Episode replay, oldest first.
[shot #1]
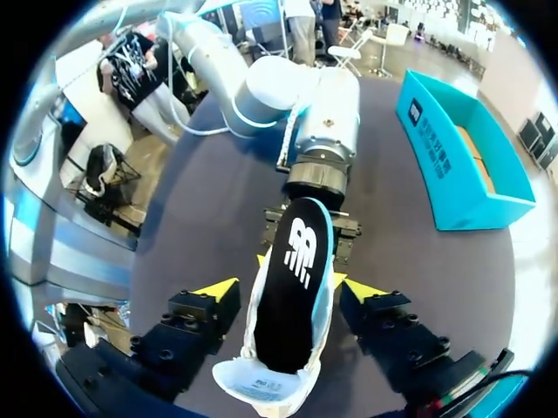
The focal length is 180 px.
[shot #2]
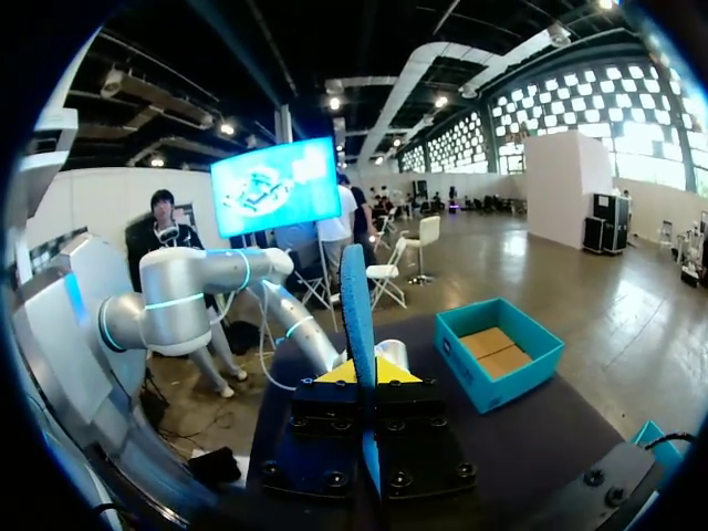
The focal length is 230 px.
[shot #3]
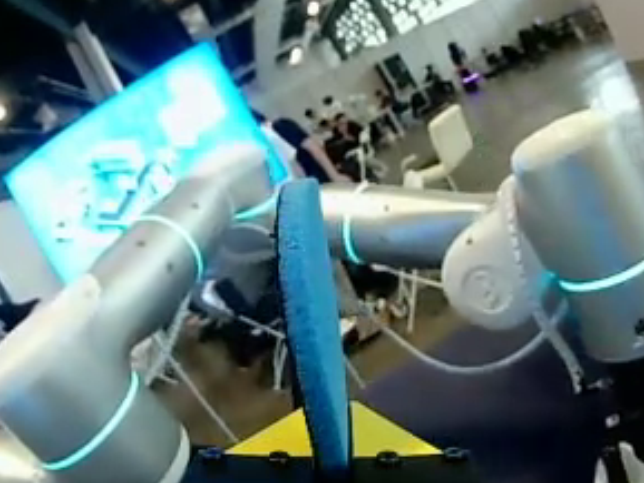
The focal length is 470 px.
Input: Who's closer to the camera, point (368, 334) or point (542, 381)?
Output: point (542, 381)
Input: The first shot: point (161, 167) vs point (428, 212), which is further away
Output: point (161, 167)
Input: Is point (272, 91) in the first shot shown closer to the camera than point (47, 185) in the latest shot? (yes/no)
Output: yes
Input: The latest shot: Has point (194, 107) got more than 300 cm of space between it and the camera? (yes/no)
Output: no
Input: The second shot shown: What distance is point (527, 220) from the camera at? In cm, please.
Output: 570.9 cm
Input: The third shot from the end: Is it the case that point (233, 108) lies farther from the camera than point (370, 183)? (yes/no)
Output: no
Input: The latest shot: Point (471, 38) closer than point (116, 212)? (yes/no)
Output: no
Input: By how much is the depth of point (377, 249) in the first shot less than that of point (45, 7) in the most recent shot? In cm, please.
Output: 400.6 cm
